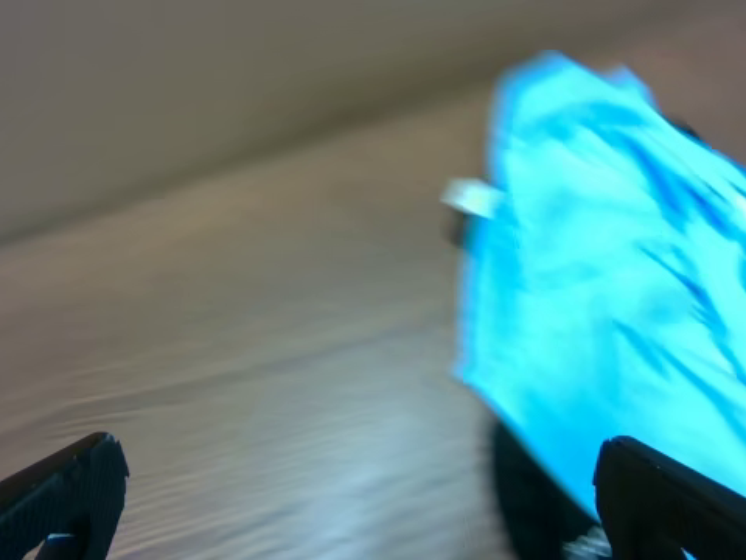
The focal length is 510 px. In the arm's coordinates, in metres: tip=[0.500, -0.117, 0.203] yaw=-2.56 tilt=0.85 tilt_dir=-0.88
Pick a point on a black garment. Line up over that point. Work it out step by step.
Black garment: at (544, 518)
Where the gripper would land: (406, 488)
Error right in the picture ~ 0.071 m
Error up in the picture ~ -0.014 m
Picture right, in the arm's axes = (cos(yaw), sin(yaw)) = (cos(-2.56), sin(-2.56)) = (-0.836, -0.549)
Picture up, in the arm's axes = (-sin(yaw), cos(yaw)) = (0.549, -0.836)
Move = error right * picture right + error up * picture up = 0.071 * (-0.836, -0.549) + (-0.014) * (0.549, -0.836) = (-0.067, -0.027) m
Goal = tip + move = (0.500, -0.117) + (-0.067, -0.027) = (0.433, -0.144) m
Length of the move = sqrt((-0.067)**2 + (-0.027)**2) = 0.072 m
Already lined up (within 0.02 m)? 0.072 >= 0.02, so no
